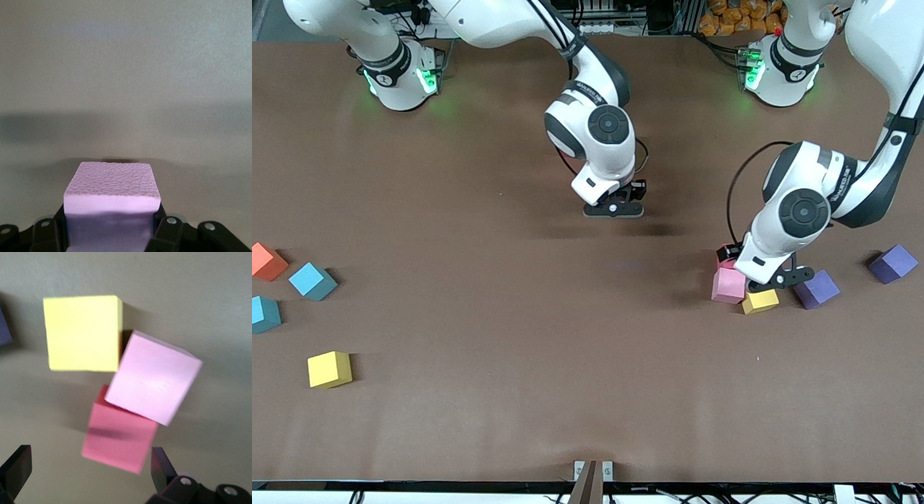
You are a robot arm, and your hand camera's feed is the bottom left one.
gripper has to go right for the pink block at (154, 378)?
Yes.
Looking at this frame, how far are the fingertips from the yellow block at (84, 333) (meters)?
Distance is 0.100 meters.
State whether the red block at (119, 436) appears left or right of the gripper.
That's right.
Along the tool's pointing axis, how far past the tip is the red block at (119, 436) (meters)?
0.026 meters along the approach axis.
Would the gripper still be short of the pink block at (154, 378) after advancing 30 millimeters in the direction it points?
No.
